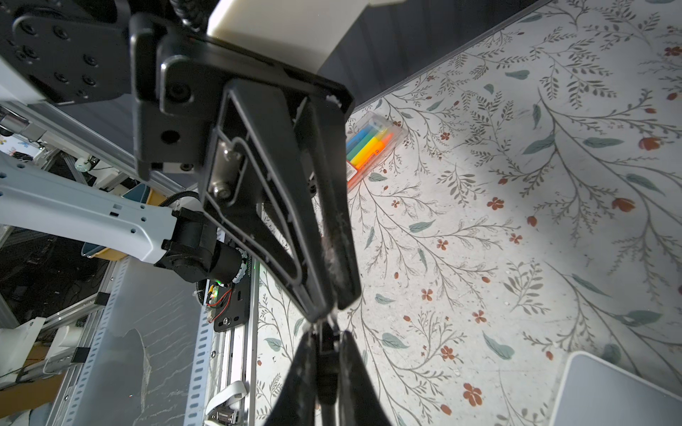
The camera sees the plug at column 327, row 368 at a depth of 0.081 m.
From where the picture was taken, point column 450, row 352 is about 0.253 m away.
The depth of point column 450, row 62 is 0.436 m.
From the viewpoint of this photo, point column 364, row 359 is 0.288 m away.
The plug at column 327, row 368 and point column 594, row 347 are 0.271 m apart.
